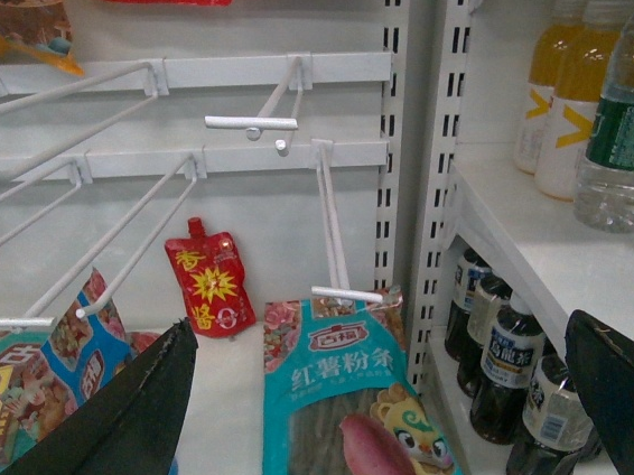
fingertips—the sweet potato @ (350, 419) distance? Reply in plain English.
Distance from the fingertips to the sweet potato @ (350, 419): 15.5 inches.
